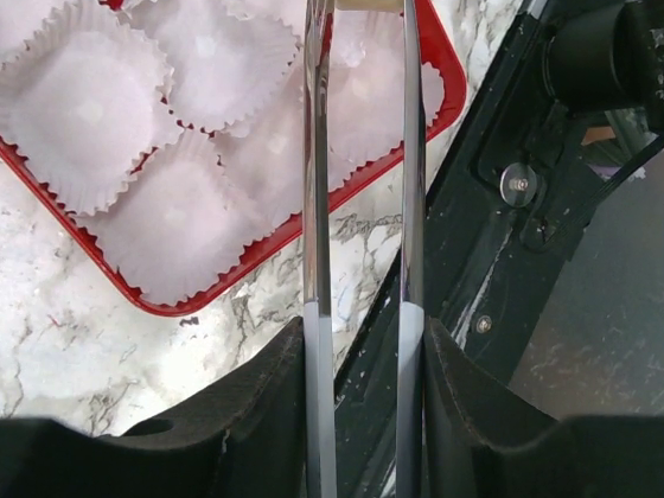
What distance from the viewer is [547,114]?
12.83 inches

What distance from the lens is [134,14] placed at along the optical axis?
9.25 inches

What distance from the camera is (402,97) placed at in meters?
0.283

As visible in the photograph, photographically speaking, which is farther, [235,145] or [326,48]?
[235,145]

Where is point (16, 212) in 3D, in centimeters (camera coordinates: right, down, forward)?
(-14.0, -1.6, 24.6)

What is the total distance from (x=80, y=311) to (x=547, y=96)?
0.298 m

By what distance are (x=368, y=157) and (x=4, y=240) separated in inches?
6.87

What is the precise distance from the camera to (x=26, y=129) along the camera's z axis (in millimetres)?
230

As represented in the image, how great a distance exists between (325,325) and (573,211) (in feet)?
0.953

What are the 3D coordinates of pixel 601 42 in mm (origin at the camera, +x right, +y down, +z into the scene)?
(152, -117, 275)

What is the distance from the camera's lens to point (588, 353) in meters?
0.385

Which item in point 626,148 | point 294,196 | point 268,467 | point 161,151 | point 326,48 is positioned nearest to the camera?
point 268,467

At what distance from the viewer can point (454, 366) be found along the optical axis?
101 millimetres

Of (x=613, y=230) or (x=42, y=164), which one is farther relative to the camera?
(x=613, y=230)

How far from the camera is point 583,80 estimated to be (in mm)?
293

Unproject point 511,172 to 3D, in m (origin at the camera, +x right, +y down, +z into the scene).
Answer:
(0.117, -0.050, 0.326)

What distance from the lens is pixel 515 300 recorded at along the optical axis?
34.9 cm

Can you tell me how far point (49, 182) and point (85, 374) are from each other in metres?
0.098

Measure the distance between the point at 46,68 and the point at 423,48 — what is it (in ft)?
0.561

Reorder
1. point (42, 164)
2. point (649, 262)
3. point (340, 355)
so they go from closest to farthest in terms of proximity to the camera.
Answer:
point (42, 164)
point (340, 355)
point (649, 262)

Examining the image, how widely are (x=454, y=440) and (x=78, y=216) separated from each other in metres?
0.204

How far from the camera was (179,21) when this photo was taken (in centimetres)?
24.8

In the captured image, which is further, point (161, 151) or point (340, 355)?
point (340, 355)
